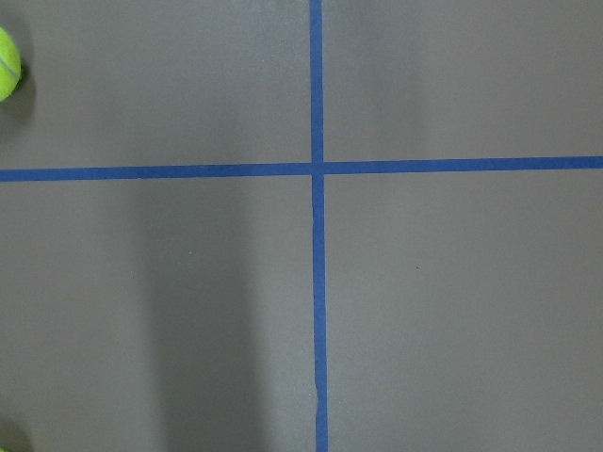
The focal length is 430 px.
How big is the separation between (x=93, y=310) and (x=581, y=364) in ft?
1.354

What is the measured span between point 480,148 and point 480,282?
0.365ft

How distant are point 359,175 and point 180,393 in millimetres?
237

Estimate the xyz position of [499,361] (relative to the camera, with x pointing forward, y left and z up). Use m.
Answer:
(0.363, -0.166, -0.115)

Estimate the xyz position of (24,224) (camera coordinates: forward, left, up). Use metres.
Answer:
(0.364, 0.232, 0.000)

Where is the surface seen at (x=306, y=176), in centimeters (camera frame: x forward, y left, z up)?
(35.9, -0.4, 4.0)

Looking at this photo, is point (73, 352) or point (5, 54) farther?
point (73, 352)

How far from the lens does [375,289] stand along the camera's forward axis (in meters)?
0.362

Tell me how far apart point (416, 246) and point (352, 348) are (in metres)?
0.101

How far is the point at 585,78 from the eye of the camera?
35.3cm

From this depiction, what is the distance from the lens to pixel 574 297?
360 mm

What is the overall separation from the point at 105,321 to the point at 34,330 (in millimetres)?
61

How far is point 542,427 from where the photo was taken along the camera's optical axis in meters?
0.365

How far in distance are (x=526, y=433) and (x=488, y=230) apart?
17.6 centimetres

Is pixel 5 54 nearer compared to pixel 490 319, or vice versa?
pixel 5 54

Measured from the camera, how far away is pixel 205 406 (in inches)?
14.50

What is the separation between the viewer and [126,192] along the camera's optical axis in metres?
0.362

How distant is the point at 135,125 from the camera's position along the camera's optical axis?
359mm

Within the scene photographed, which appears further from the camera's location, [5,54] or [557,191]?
[557,191]

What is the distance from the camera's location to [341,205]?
1.179 ft

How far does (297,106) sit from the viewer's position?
35.7 cm
